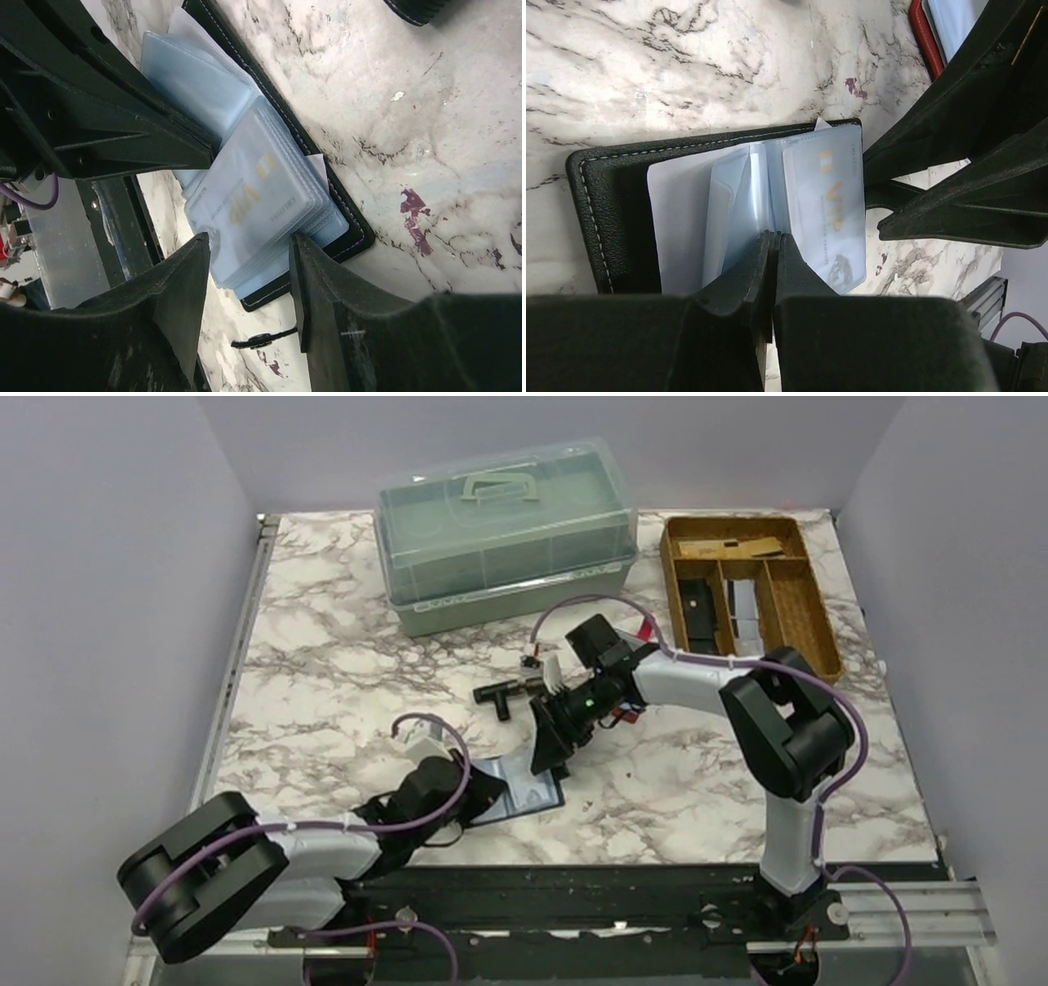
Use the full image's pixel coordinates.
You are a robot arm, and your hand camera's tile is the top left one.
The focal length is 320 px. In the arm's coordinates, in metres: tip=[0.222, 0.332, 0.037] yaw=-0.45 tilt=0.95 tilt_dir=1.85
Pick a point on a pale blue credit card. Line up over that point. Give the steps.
Pale blue credit card: at (257, 192)
Spot straight below the gripper: (261, 236)
Offset right in the picture ≈ -0.001 m
Offset up in the picture ≈ 0.021 m
Picture right, in the arm's axes = (cos(yaw), sin(yaw)) = (cos(-0.45), sin(-0.45)) = (0.900, -0.435)
Picture up, in the arm's axes = (-sin(yaw), cos(yaw)) = (0.435, 0.900)
Move = offset right · picture right + offset up · picture up = -0.001 · (0.900, -0.435) + 0.021 · (0.435, 0.900) = (0.008, 0.019) m
New position = tip + move = (0.222, 0.332) + (0.008, 0.019) = (0.230, 0.351) m
Distance to move = √(0.008² + 0.019²) = 0.021 m
Lined up before moving (within 0.02 m)? 0.021 ≥ 0.02, so no
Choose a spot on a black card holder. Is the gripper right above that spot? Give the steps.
Black card holder: at (347, 237)
Spot straight below the gripper: (261, 236)
Offset right in the picture ≈ 0.038 m
Offset up in the picture ≈ 0.005 m
Picture right, in the arm's axes = (cos(yaw), sin(yaw)) = (cos(-0.45), sin(-0.45)) = (0.900, -0.435)
Picture up, in the arm's axes = (-sin(yaw), cos(yaw)) = (0.435, 0.900)
Move = offset right · picture right + offset up · picture up = 0.038 · (0.900, -0.435) + 0.005 · (0.435, 0.900) = (0.036, -0.012) m
New position = tip + move = (0.222, 0.332) + (0.036, -0.012) = (0.258, 0.320) m
Distance to move = √(0.036² + (-0.012)²) = 0.038 m
Lined up (within 0.02 m)? 0.038 ≥ 0.02, so no
